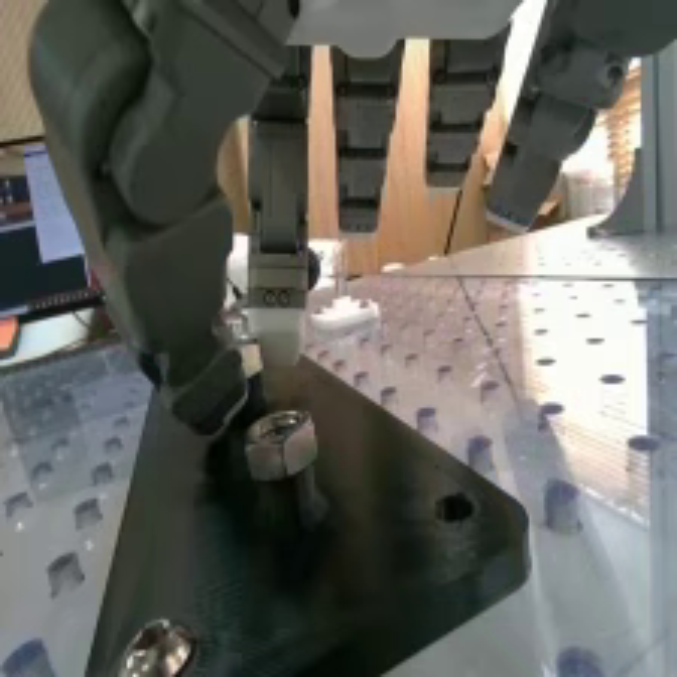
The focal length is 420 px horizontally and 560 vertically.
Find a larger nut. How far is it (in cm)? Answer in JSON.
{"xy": [282, 445], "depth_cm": 7.2}
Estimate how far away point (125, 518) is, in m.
0.093
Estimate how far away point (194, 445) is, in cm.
12.0
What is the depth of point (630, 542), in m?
0.068
